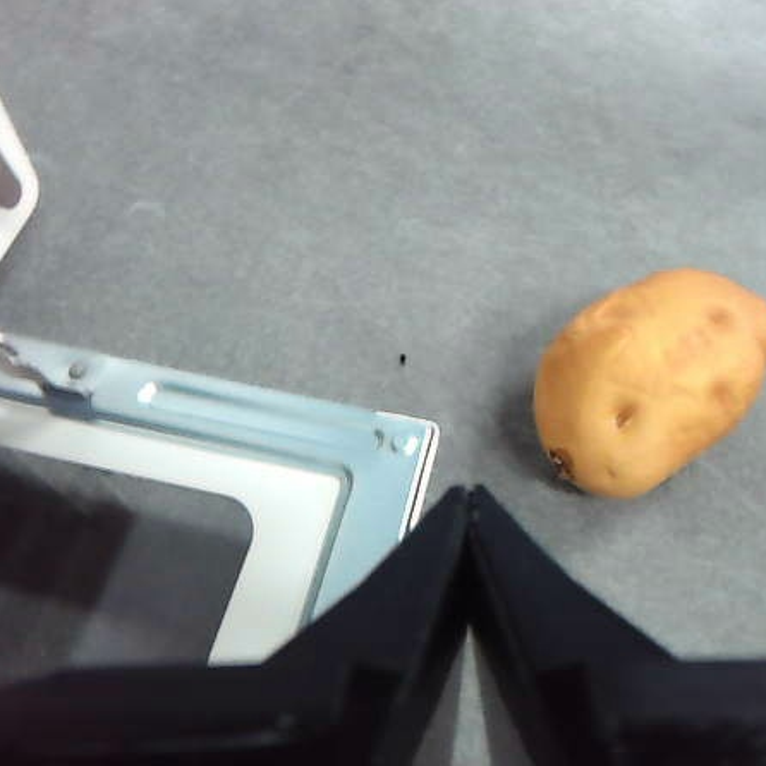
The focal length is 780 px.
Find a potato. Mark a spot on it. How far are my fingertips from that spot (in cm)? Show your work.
Where the fingertips would meet: pixel (472, 542), depth ≈ 12.3 cm
Potato: pixel (655, 383), depth ≈ 24.0 cm
Forward = object depth − fingertip depth = 24.0 − 12.3 = 11.7 cm
Right of the fingertips ≈ 5.7 cm
Down from the fingertips ≈ -2.1 cm
Distance = √(forward² + right² + down²) = √(11.7² + 5.7² + (-2.1)²) = 13.2 cm
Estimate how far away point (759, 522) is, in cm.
27.9
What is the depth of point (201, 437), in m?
0.225
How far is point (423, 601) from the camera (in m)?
0.091
